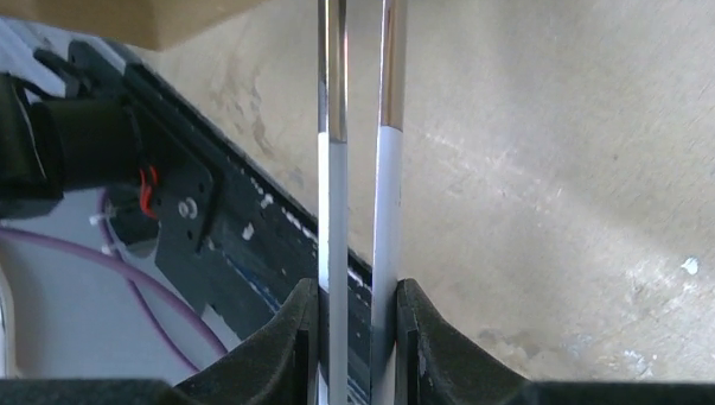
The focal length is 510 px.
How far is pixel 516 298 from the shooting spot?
0.224 m

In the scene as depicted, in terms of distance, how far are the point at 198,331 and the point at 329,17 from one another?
30.9cm

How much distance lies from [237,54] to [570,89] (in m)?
0.195

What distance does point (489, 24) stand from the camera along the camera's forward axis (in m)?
0.209

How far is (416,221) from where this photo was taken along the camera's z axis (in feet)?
0.821

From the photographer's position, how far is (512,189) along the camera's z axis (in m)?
0.216

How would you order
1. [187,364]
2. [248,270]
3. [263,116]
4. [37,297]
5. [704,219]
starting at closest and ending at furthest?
[704,219] → [263,116] → [248,270] → [187,364] → [37,297]

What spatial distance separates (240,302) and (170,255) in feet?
0.264

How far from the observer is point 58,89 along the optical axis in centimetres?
45.6

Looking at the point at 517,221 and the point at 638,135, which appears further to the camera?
the point at 517,221

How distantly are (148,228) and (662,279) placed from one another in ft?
1.163

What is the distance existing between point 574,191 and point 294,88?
158 mm

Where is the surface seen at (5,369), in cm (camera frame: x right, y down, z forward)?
(-44.9, 21.3, 64.0)

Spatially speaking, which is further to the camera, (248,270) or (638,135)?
(248,270)

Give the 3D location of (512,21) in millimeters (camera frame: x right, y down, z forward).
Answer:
(61, -70, 203)

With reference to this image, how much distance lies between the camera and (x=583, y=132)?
0.194 metres

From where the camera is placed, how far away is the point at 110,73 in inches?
15.50

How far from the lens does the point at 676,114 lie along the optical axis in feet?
0.569

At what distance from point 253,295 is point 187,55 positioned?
162mm

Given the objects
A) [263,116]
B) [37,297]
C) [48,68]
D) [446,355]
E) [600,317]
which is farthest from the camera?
[37,297]

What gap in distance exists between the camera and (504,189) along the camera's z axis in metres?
0.218

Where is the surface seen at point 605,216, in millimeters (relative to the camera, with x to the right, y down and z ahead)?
(95, 5, 194)

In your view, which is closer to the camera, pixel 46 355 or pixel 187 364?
pixel 187 364
